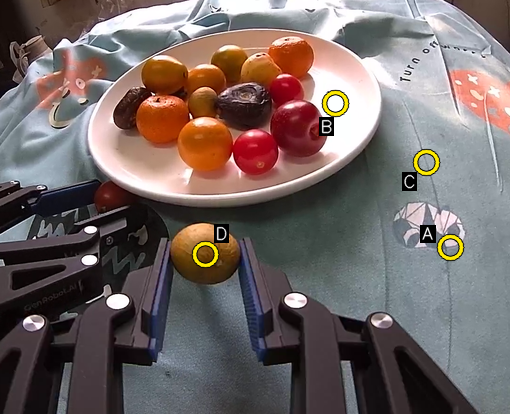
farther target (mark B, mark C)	mark B
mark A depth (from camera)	14 cm
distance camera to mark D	11 cm
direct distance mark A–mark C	7 cm
